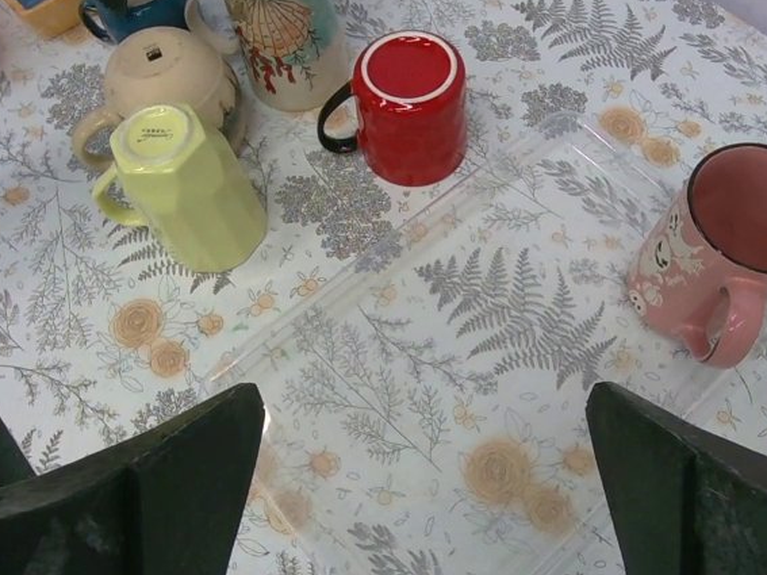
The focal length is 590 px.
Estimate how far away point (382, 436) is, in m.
0.41
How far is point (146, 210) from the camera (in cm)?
38.8
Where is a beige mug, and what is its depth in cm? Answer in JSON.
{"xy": [165, 69], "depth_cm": 42.1}
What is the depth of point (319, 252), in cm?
46.2
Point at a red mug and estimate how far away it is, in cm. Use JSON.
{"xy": [407, 83], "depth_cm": 41.6}
